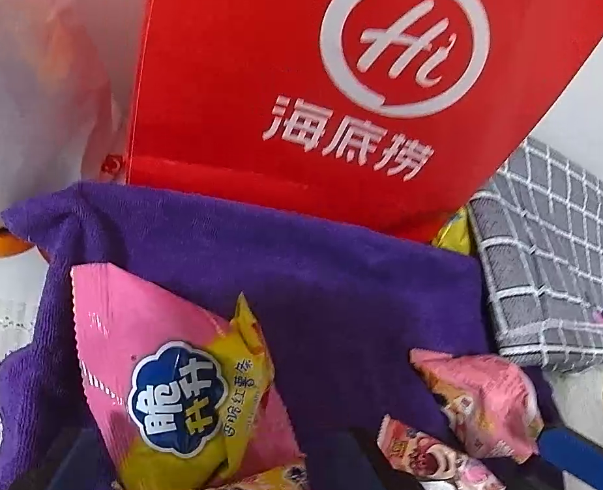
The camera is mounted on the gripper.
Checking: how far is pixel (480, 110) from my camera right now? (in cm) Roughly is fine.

Roughly 20 centimeters from the viewpoint.

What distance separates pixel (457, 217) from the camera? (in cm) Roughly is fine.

Close to 31 centimeters.

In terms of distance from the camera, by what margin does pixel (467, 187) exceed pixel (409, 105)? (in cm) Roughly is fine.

Pixel (467, 187) is farther by 6 centimeters.

